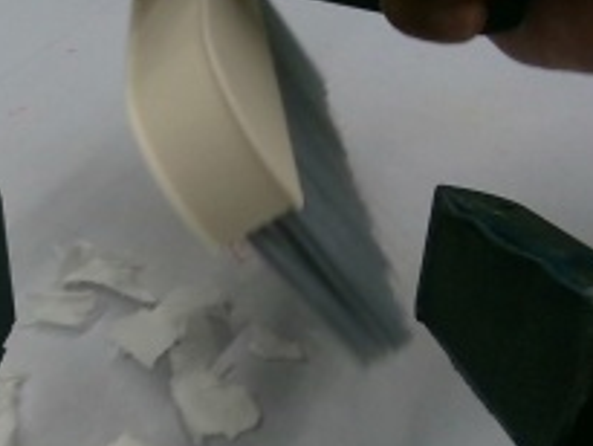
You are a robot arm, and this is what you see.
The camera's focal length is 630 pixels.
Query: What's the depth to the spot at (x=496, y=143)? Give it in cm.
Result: 36.5 cm
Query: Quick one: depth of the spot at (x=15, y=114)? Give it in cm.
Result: 33.6 cm
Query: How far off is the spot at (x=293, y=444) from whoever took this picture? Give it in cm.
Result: 21.4 cm
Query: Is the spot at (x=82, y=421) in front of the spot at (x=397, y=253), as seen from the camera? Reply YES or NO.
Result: YES
